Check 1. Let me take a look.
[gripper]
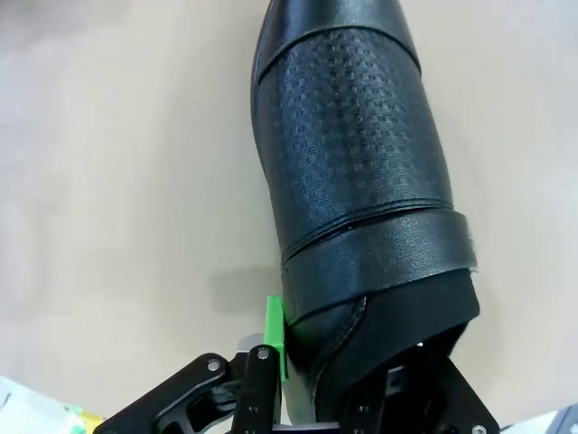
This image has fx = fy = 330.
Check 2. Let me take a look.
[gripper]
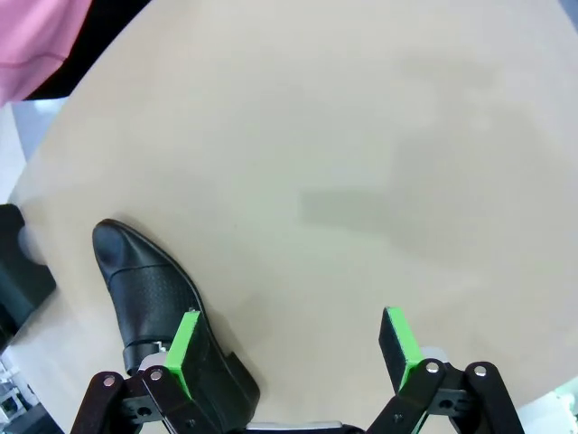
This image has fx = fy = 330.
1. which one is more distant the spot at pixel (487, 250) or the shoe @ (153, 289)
the shoe @ (153, 289)
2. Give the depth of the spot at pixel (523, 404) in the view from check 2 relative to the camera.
260 millimeters
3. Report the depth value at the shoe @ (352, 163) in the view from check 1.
98 millimeters
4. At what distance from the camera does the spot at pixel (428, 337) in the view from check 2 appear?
275 millimeters
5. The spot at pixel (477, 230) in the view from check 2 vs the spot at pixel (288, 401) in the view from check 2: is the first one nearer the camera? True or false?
true
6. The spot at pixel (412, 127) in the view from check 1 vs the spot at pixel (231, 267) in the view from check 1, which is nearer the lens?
the spot at pixel (412, 127) in the view from check 1
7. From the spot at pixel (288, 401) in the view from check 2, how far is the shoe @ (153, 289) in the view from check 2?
197 millimeters
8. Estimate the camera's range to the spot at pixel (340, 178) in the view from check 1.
99 millimeters
